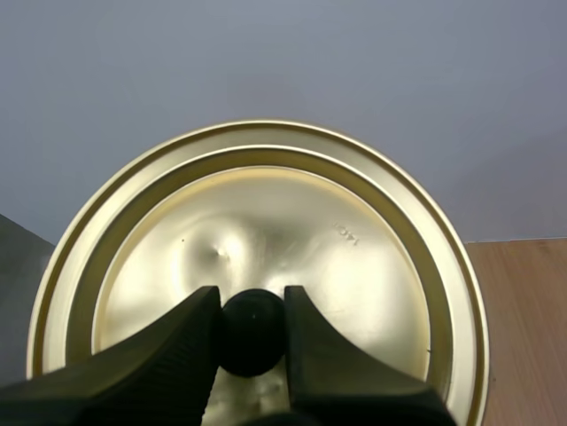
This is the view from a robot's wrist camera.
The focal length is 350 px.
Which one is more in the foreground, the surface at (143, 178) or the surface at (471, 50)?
The surface at (143, 178).
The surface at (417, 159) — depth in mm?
324 mm.
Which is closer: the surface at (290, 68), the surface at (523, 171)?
The surface at (290, 68).
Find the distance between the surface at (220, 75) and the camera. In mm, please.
255 mm.
